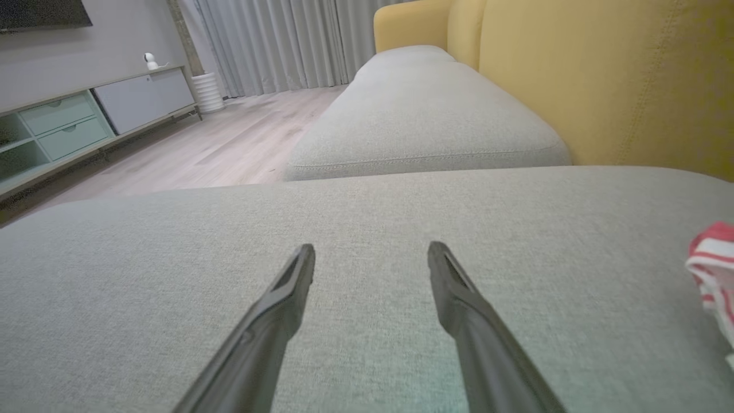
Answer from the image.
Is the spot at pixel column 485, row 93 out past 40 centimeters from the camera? yes
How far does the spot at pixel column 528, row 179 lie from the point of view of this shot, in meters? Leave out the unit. 0.315
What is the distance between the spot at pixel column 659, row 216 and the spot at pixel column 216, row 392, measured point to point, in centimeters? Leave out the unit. 33.4
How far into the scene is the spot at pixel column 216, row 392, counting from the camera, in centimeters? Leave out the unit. 5.7
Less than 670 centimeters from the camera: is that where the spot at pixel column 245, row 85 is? yes
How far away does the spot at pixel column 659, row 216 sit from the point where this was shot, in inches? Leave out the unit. 9.2
